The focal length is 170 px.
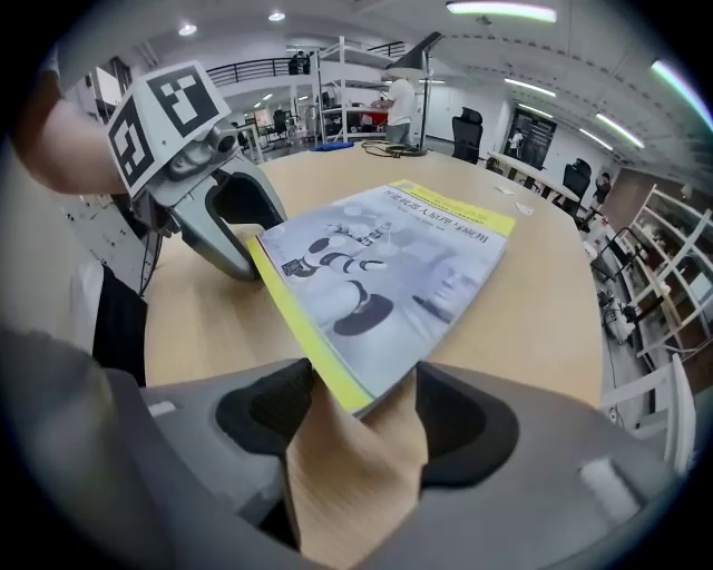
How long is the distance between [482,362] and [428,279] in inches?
2.74

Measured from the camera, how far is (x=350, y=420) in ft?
0.26

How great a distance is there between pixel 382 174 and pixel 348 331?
363mm

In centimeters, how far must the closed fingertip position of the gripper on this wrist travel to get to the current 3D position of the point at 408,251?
8.9

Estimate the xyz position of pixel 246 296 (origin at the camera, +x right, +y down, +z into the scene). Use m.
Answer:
(-0.103, 0.014, 0.134)

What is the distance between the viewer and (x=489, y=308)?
121 millimetres

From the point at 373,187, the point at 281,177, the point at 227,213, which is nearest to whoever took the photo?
the point at 227,213

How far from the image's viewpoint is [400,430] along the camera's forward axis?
0.237 feet

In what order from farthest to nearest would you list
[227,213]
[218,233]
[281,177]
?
[281,177] → [227,213] → [218,233]

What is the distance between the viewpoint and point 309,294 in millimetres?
118

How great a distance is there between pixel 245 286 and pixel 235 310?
0.03 metres

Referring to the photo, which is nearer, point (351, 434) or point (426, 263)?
point (351, 434)

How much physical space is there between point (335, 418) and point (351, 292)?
3.13 inches

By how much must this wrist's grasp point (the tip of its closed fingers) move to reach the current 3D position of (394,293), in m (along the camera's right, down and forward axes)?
(0.030, -0.045, 0.012)

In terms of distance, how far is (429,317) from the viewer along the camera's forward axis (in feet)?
0.32

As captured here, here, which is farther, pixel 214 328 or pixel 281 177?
pixel 281 177

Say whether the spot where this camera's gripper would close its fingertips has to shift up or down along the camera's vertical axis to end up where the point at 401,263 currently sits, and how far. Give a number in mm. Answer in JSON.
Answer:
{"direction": "up", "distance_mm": 67}

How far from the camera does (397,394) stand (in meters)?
0.09

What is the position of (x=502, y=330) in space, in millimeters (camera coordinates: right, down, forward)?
(112, 39, 110)

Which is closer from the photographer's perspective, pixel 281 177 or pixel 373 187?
pixel 373 187

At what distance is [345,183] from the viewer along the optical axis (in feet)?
0.99

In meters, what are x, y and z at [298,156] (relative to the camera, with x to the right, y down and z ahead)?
(-0.237, -0.465, 0.524)

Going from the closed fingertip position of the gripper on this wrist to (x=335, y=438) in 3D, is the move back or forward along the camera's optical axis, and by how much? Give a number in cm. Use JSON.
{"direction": "back", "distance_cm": 3.5}

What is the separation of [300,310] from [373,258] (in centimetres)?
7.0

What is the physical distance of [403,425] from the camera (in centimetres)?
7.6

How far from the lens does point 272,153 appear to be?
322.5 centimetres

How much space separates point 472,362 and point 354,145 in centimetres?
84.8
